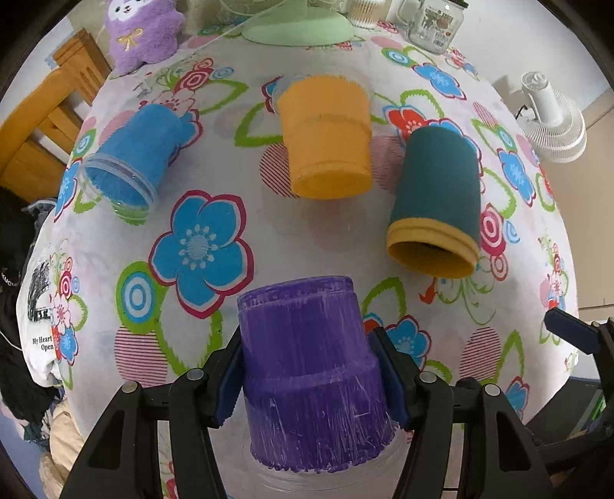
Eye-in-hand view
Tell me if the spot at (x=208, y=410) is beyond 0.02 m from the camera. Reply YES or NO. YES.
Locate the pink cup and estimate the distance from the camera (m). Can't see any pink cup.
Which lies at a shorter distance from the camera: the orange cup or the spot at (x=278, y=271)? The orange cup.
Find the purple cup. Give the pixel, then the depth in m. (x=307, y=368), 0.07 m
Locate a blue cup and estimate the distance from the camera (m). (x=132, y=153), 0.11 m
